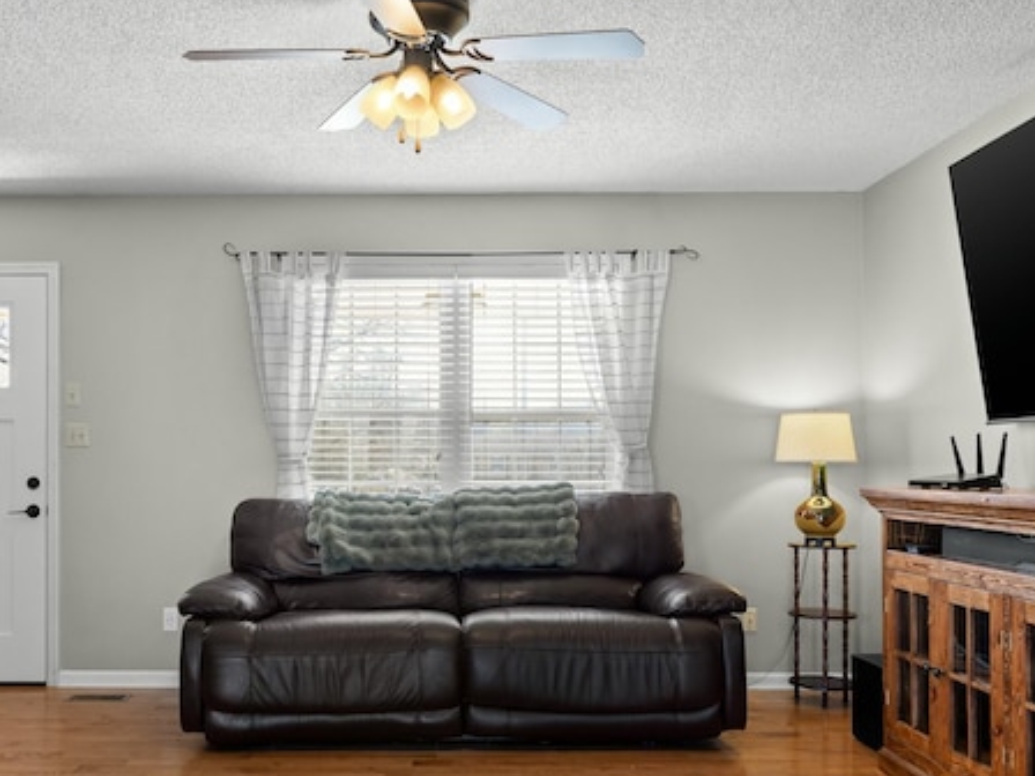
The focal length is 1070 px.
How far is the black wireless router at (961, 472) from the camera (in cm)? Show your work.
Edge pixels: (907, 482), (1003, 482)
True span ~ 30.7 cm
Apparent span = 1003 - 907 = 96 px
Depth = focal length * true span / apparent span = 1070 * 30.7 / 96 = 342.2 cm
